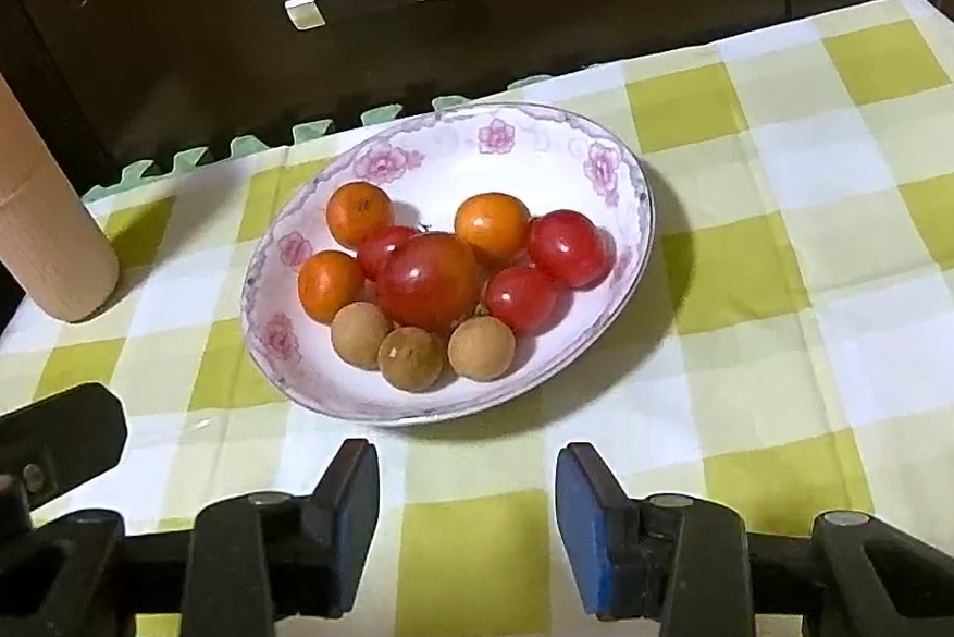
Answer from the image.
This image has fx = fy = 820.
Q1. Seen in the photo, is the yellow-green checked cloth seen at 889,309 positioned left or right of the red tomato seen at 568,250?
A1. right

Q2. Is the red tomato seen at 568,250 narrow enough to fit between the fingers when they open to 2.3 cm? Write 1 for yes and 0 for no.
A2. 0

